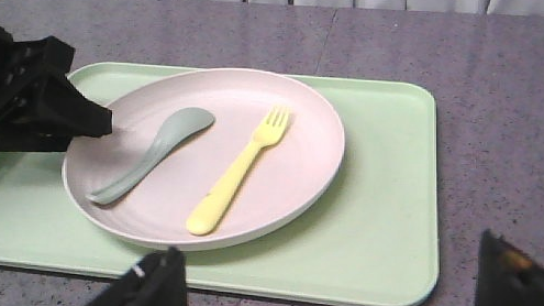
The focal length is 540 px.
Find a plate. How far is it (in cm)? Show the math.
Pixel: (292, 172)
Edge pixels: (69, 194), (341, 125)
Size in the image = √((341 − 69)² + (194 − 125)²) = 281 px
Real size ≈ 21.7 cm
Depth = focal length × real size ÷ size in the image = 540 × 21.7 ÷ 281 = 41.7 cm
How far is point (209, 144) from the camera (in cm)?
48.8
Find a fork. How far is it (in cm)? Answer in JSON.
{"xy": [209, 210], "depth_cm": 41.3}
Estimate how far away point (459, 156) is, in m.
0.475
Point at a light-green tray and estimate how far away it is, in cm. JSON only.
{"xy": [361, 250], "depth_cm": 38.9}
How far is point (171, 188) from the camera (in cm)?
44.4
